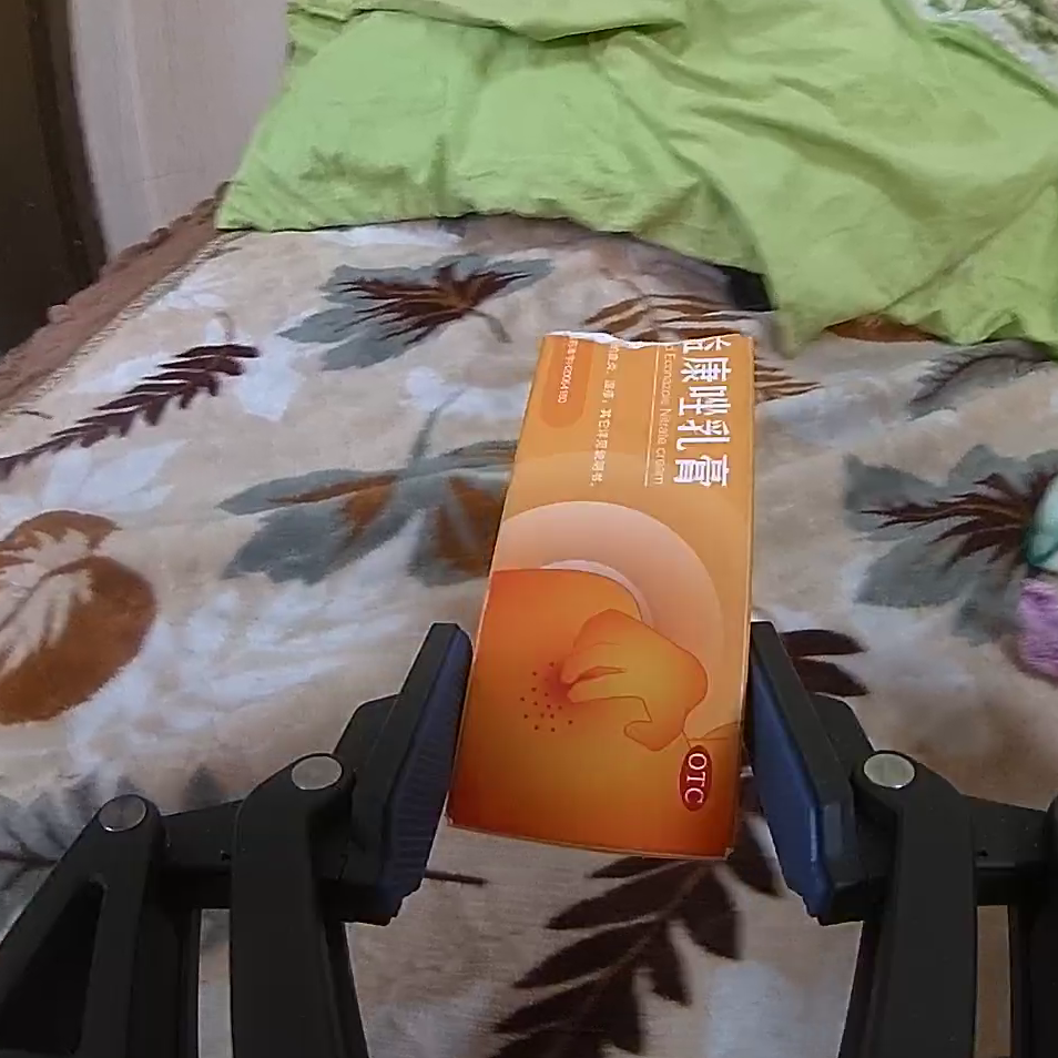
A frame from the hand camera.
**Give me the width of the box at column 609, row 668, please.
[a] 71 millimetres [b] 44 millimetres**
b

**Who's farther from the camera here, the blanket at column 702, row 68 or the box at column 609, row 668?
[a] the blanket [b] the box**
a

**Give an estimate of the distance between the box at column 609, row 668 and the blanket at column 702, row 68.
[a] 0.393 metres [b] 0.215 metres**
a

